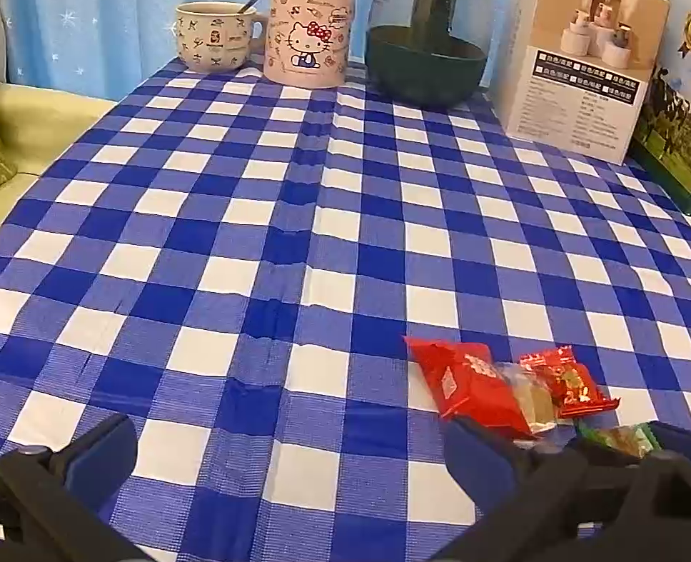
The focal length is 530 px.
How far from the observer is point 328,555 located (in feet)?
0.56

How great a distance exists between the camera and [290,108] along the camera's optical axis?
1.481ft

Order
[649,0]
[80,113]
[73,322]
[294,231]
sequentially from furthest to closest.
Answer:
[80,113]
[649,0]
[294,231]
[73,322]

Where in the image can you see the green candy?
[620,439]

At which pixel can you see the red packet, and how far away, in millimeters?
(470, 383), 208 millimeters

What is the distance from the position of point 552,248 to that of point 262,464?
9.47 inches

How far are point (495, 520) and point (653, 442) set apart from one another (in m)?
0.19

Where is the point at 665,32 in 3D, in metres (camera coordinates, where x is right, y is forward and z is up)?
(0.333, 0.430, 0.250)

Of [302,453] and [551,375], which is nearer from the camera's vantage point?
[302,453]

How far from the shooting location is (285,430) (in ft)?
0.69

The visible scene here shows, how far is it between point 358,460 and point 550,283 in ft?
0.57

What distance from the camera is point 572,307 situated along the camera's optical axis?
0.29 metres

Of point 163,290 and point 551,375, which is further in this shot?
point 163,290

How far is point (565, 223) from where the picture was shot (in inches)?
14.41

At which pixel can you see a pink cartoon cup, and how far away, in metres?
[309,26], 0.471 metres

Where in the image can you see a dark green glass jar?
(427, 26)

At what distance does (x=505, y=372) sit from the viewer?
246mm

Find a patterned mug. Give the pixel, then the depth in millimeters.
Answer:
[213, 36], 480 millimeters

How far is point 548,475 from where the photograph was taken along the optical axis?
0.09m

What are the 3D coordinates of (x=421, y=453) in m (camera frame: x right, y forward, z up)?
(0.032, 0.211, -0.070)

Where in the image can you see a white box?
(584, 53)

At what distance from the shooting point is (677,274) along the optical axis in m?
0.34

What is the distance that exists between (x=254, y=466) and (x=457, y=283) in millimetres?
156
